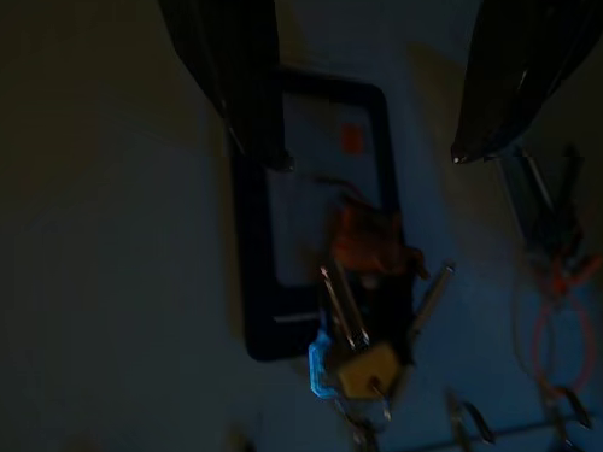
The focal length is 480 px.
Between the spot at x=433, y=397 and the spot at x=367, y=328, the one that comes first in depth is the spot at x=367, y=328.
